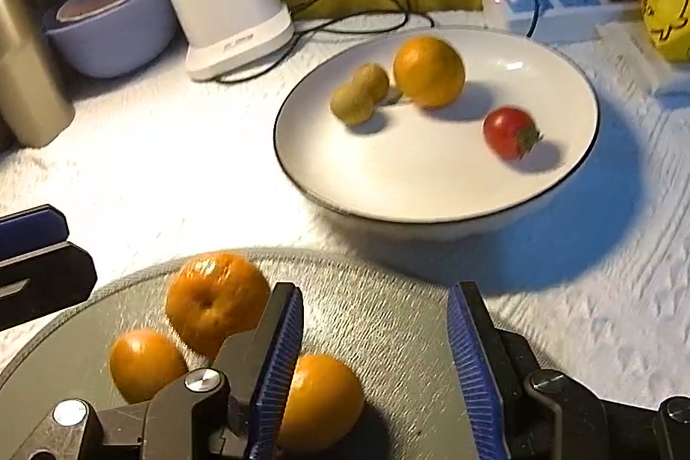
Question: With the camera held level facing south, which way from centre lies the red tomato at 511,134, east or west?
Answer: west

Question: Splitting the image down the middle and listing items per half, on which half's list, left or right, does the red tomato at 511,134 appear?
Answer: right

